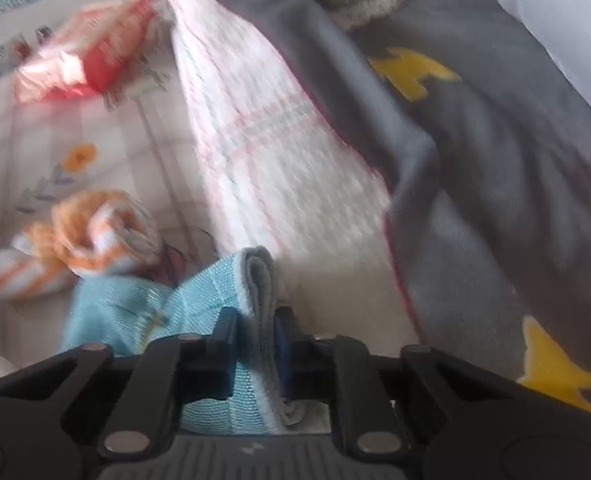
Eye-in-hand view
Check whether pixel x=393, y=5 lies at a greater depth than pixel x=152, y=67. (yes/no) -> no
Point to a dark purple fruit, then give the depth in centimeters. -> This image doesn't seem to have a dark purple fruit in it.
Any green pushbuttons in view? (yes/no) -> no
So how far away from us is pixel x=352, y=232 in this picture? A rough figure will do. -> 17 cm
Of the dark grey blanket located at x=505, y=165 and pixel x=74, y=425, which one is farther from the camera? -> the dark grey blanket located at x=505, y=165
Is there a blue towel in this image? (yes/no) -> yes
